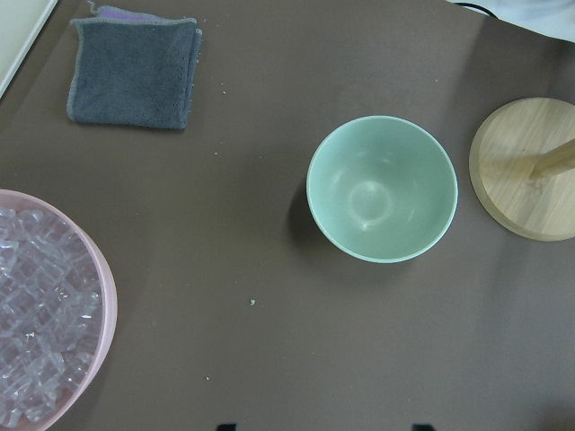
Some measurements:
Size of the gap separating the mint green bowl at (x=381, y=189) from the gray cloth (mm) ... 139
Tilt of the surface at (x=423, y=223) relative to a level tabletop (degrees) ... 55
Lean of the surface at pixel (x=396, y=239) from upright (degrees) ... 39
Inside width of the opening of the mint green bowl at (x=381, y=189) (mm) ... 124
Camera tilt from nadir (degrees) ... 9
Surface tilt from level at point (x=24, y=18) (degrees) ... 0
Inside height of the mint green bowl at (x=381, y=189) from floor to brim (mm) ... 46
